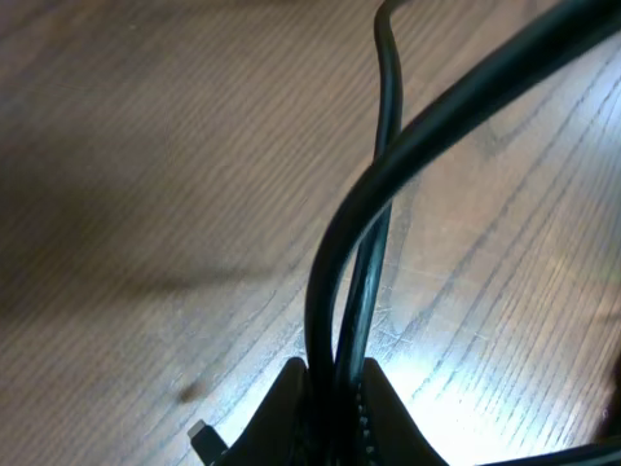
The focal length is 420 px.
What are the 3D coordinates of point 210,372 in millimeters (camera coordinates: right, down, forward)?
(-48, 68, 207)

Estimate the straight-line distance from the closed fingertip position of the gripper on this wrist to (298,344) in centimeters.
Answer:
12.6

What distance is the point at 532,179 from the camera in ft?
0.880

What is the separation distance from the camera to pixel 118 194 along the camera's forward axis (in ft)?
0.676

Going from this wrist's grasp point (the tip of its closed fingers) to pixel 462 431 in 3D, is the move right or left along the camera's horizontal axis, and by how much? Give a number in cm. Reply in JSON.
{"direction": "right", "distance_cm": 8.3}

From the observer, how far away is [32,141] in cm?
20.0

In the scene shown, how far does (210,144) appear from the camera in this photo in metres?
0.220

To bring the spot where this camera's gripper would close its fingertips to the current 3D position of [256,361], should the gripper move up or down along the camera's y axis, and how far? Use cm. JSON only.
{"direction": "down", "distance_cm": 3.1}

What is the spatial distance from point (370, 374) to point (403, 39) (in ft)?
0.764

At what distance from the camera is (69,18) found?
8.27 inches

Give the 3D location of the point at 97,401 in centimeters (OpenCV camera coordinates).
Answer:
(-9.6, 7.6, 19.3)

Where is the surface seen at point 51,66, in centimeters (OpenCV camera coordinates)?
(-12.3, -7.9, 20.6)

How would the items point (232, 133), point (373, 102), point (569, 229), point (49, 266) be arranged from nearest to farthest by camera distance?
point (49, 266) → point (232, 133) → point (373, 102) → point (569, 229)

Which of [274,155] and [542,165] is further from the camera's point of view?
[542,165]

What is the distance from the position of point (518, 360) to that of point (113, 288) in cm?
23.1

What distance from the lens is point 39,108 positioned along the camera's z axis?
20.2 centimetres

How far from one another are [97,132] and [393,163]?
18.9cm

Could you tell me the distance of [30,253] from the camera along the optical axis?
194 millimetres

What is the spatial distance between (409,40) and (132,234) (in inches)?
7.74

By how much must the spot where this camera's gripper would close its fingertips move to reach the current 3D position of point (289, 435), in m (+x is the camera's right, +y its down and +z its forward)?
(-0.007, -0.004, -0.032)

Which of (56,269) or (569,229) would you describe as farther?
(569,229)

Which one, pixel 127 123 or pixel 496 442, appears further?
pixel 496 442

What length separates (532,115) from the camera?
275 mm

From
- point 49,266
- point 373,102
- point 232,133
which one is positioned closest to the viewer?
point 49,266

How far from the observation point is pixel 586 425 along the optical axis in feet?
0.842

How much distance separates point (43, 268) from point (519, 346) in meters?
0.261

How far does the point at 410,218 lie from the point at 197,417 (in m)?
0.154
